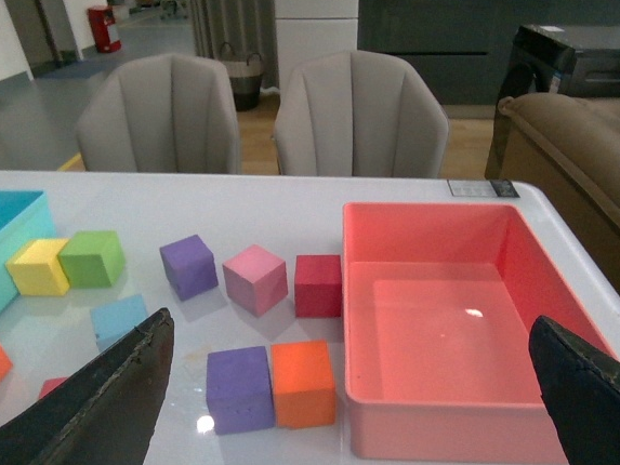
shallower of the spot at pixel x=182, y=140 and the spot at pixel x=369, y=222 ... the spot at pixel x=369, y=222
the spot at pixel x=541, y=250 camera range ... 519 millimeters
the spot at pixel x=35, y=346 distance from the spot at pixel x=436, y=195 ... 715 millimeters
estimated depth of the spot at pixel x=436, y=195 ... 863 millimeters
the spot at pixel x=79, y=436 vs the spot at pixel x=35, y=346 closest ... the spot at pixel x=79, y=436
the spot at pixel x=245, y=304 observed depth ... 588 millimeters
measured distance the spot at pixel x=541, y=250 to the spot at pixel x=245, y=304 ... 385 millimeters
